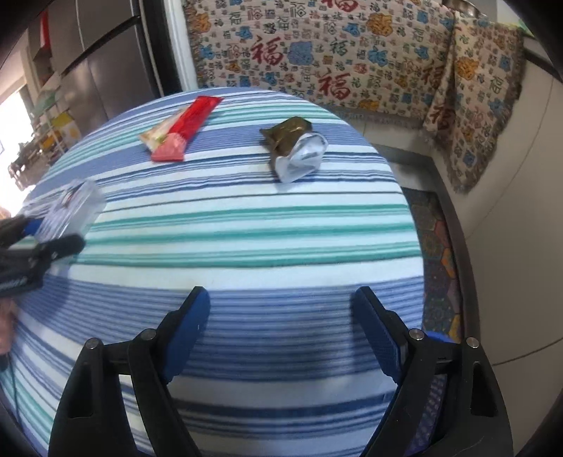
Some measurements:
Verify: pixel x=230, y=393 has smaller depth from the camera than the hexagon-patterned rug located at x=440, y=246.
Answer: Yep.
Is the gold wrapper located at x=292, y=141 in front of pixel x=207, y=170, as seen from the camera?
Answer: Yep.
Tell me which of pixel x=246, y=334 and pixel x=460, y=287 is more distant from the lens.
Answer: I'd go with pixel x=460, y=287.
Can you measure pixel x=207, y=170 to the hexagon-patterned rug located at x=440, y=246? Use mm.
Answer: Estimated: 804 mm.
What's the z-distance of pixel x=122, y=234 from the camera? Use mm.
Answer: About 147 mm.
I'd like the distance from the camera to pixel x=160, y=177. Use mm.
Answer: Approximately 186 mm.
How far is the gold wrapper located at x=292, y=141 located from pixel x=246, y=334? Use mm.
Answer: That's roughly 139 mm.
